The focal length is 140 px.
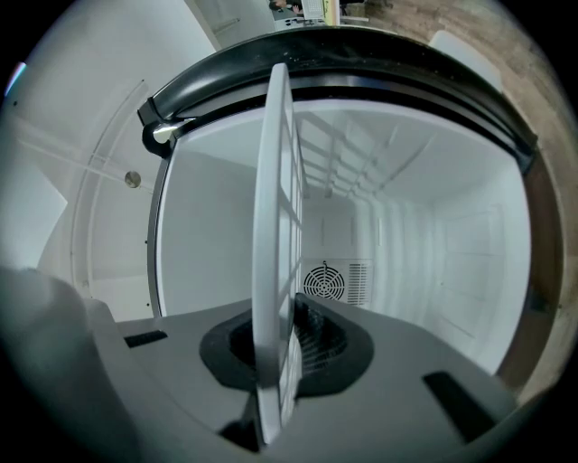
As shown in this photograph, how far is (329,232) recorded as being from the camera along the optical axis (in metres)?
0.257

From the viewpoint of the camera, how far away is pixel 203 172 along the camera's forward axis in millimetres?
126

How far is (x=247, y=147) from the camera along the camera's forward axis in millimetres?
115

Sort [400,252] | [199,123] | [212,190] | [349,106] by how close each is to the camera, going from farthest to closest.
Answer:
[400,252] > [212,190] > [199,123] > [349,106]

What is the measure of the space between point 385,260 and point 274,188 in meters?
0.283

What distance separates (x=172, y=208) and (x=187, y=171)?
0.130ft

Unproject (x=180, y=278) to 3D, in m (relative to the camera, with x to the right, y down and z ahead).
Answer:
(-0.105, 0.049, 0.107)

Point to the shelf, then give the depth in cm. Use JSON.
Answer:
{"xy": [276, 226], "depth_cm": 5.3}

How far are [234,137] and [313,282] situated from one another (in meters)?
0.256

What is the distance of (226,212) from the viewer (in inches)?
6.58

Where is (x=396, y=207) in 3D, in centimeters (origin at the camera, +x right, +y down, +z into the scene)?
(21.9, -4.1, 23.6)

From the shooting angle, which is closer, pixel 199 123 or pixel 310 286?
pixel 199 123

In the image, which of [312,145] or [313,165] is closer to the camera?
[312,145]

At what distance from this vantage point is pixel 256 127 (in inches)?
3.64

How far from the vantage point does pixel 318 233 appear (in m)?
0.261

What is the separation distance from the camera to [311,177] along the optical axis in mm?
171

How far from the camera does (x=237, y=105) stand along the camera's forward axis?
8.5 centimetres

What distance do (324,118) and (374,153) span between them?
80 mm
